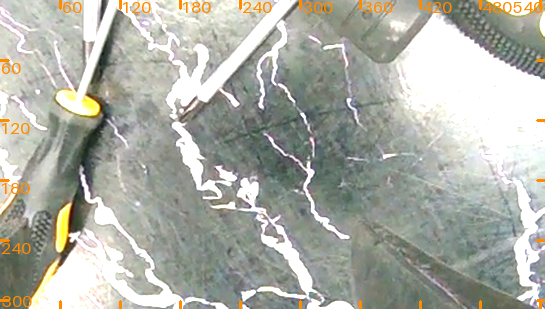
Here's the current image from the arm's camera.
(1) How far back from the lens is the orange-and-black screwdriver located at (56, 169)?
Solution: 20.1 cm
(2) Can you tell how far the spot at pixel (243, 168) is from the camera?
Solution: 21.5 cm
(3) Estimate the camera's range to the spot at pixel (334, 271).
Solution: 22.5 cm
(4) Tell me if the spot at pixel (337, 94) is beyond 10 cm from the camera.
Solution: yes
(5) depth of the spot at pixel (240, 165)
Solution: 21.5 cm
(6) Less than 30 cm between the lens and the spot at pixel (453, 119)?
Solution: yes
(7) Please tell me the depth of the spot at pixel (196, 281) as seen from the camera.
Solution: 23.0 cm
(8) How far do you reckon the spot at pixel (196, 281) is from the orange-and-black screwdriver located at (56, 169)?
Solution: 6.6 cm
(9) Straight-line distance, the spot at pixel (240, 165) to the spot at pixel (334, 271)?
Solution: 5.0 cm
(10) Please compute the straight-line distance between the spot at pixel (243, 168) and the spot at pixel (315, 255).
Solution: 4.0 cm
